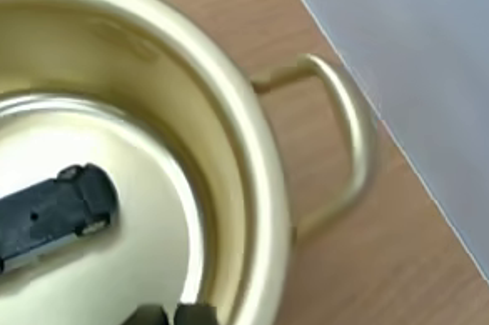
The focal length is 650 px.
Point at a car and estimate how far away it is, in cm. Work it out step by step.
Location: (25, 220)
Opposite edges: (11, 193), (36, 255)
Size in pixels = sqrt((36 - 11)^2 + (255 - 193)^2) = 67 px
Actual size: about 2.5 cm
Depth = focal length * actual size / size in pixels = 650 * 2.5 / 67 = 24.3 cm
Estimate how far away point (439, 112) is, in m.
0.24
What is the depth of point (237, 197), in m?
0.20
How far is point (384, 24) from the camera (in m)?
0.25
